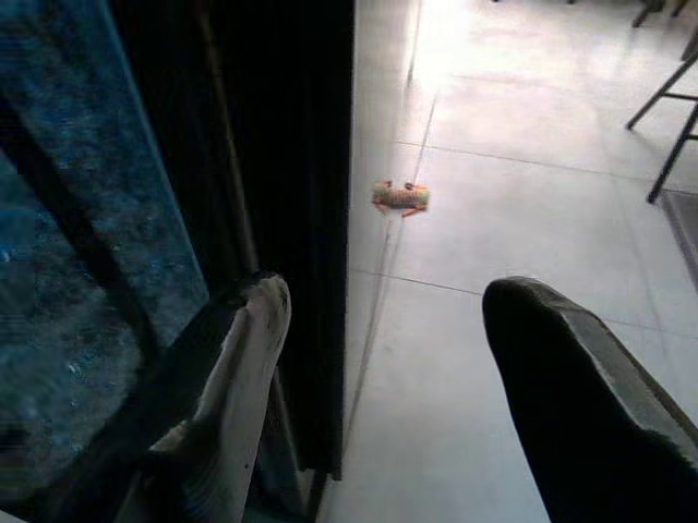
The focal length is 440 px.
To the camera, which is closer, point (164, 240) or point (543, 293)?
point (543, 293)

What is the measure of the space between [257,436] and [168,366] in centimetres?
2.4

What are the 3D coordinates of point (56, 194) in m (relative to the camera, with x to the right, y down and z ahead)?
(-0.114, -0.024, 0.172)

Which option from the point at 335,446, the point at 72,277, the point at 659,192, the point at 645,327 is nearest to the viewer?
the point at 72,277

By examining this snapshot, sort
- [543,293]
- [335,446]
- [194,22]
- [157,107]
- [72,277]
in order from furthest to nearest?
[335,446] > [72,277] > [157,107] > [194,22] > [543,293]

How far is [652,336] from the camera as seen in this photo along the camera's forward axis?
92.6cm

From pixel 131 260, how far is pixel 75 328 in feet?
0.14

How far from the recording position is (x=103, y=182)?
18.0 centimetres

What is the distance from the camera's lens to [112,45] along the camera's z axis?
0.483ft

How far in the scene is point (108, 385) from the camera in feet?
0.78

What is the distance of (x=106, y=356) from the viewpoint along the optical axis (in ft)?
0.75

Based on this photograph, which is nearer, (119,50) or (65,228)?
(119,50)

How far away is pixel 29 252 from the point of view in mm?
178

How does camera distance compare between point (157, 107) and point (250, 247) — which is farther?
point (250, 247)

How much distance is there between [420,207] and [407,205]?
0.04m

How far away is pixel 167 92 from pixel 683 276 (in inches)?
49.09

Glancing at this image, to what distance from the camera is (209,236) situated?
205 mm

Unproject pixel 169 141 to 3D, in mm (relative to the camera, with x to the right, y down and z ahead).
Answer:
(-69, -44, 169)

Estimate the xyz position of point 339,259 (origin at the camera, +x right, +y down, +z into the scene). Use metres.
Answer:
(-0.005, 0.002, 0.263)

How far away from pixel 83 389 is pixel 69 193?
0.11 meters

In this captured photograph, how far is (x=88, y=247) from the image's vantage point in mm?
193

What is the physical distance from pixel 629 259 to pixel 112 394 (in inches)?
46.40

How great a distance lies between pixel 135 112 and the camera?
166mm
